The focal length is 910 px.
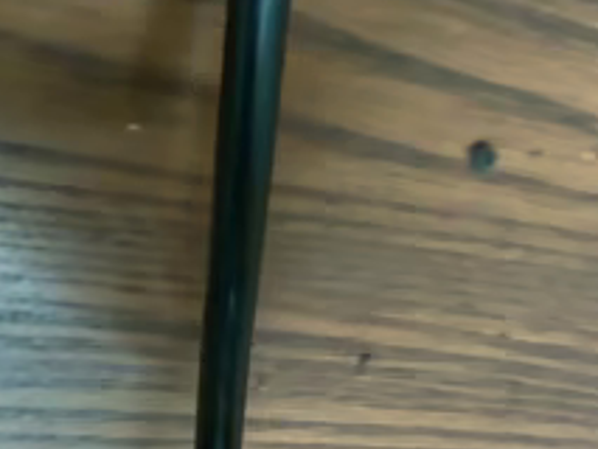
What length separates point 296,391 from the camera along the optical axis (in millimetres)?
122

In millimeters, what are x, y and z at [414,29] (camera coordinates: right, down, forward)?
(11, -19, 88)

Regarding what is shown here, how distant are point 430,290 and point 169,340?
3.4 cm

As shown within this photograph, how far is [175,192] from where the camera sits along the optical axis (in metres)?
0.091

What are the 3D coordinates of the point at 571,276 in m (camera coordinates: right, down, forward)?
(0.036, 0.007, 0.125)

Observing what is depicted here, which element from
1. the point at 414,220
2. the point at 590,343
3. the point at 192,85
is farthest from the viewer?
the point at 590,343

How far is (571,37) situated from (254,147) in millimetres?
36

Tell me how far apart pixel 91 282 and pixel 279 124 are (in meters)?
0.026

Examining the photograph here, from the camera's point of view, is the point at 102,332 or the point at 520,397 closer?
the point at 102,332

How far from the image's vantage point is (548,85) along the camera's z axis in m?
0.099

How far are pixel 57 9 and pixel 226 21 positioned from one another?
1.5 centimetres

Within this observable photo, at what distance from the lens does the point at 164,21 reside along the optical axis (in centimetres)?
7.8

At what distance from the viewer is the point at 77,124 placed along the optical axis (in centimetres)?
8.2

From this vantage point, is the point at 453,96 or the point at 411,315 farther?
the point at 411,315

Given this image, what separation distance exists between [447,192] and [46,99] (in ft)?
0.156

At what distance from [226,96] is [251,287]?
0.023 meters

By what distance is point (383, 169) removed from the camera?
99 millimetres

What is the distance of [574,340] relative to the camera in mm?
136

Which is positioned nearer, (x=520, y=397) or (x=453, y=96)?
(x=453, y=96)

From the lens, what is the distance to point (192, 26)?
0.261 feet

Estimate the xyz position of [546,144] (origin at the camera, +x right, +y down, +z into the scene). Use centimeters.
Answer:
(2.8, -0.9, 10.6)

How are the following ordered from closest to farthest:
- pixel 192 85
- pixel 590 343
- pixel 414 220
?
1. pixel 192 85
2. pixel 414 220
3. pixel 590 343

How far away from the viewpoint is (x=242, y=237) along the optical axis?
0.091 m
